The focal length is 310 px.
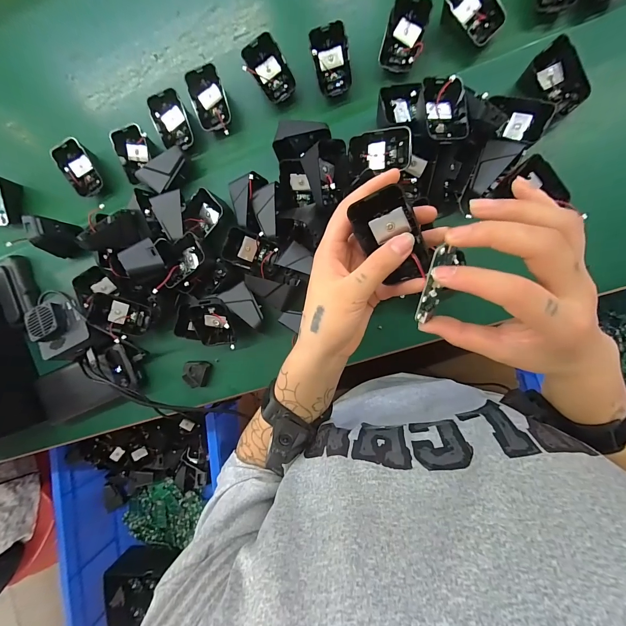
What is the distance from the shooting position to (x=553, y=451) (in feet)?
0.698

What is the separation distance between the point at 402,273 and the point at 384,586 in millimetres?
196

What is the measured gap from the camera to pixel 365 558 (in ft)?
0.563

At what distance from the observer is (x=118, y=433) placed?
0.680 meters

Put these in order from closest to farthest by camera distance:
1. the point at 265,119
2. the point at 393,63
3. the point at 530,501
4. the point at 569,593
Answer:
the point at 569,593
the point at 530,501
the point at 393,63
the point at 265,119

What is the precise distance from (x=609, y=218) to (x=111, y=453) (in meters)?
0.967

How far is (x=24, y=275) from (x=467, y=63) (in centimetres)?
67.0

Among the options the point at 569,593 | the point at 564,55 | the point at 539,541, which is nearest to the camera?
the point at 569,593

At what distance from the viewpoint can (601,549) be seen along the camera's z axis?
15.7 cm

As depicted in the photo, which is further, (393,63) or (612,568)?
(393,63)

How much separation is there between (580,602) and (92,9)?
0.892 meters

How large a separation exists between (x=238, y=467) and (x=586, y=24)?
65.0 cm

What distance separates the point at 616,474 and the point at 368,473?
15.6 cm

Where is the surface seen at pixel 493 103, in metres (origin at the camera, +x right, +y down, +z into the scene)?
(0.200, -0.232, 0.347)

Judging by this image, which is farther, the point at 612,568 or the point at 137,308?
the point at 137,308

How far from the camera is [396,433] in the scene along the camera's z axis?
0.866ft

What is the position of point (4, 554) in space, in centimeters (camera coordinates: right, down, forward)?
(-69.1, 54.1, 70.2)

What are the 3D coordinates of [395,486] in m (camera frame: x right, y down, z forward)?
(0.057, 0.119, 0.214)

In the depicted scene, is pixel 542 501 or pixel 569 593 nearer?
pixel 569 593

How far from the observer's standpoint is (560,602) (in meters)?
0.138

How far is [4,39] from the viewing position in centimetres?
56.8

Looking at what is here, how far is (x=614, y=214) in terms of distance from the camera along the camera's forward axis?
38.7 cm

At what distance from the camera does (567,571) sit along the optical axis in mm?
149
